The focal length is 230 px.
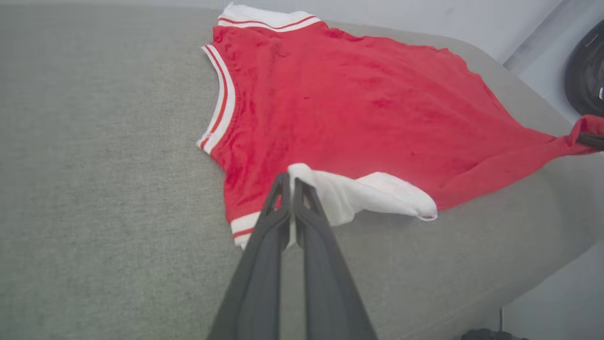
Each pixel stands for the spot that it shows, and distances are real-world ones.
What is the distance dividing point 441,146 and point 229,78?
0.259m

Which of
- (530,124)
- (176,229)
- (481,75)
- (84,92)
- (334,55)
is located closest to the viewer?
(176,229)

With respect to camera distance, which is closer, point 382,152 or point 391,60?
point 382,152

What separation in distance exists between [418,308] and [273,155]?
17.5 centimetres

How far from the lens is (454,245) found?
0.217 meters

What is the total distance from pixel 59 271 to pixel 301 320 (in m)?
0.159

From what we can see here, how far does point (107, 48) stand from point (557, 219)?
0.586 meters

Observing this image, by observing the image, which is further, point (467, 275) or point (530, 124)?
point (530, 124)

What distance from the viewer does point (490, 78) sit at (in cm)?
45.1

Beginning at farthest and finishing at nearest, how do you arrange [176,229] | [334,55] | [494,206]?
[334,55] > [494,206] > [176,229]

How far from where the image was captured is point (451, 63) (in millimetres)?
414

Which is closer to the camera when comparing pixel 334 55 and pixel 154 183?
pixel 154 183

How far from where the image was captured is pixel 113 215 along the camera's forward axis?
0.156 metres

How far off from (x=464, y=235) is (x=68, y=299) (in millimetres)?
319

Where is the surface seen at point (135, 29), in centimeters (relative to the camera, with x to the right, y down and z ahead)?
(-21.0, -16.7, 28.1)

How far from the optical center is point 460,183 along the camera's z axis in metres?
0.245

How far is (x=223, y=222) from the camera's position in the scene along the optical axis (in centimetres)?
17.3

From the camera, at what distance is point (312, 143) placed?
9.00 inches

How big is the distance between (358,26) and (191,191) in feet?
1.459

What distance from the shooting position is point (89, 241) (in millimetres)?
145

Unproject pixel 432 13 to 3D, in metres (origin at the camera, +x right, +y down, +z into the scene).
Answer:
(0.401, -0.459, 0.691)

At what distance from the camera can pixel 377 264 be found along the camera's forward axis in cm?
18.9

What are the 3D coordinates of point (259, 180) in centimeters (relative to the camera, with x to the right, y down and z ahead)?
(-3.5, 1.5, 18.9)
